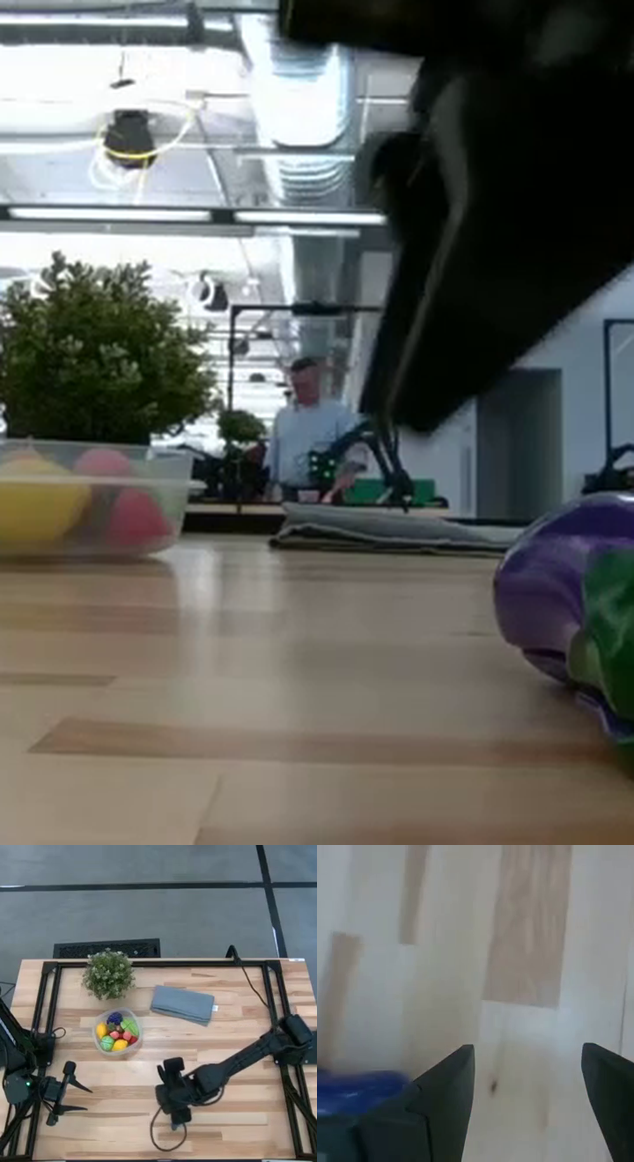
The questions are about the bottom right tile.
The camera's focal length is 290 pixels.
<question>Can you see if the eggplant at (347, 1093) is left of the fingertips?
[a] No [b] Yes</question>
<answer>b</answer>
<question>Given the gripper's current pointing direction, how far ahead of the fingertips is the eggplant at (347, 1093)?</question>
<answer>5 millimetres</answer>
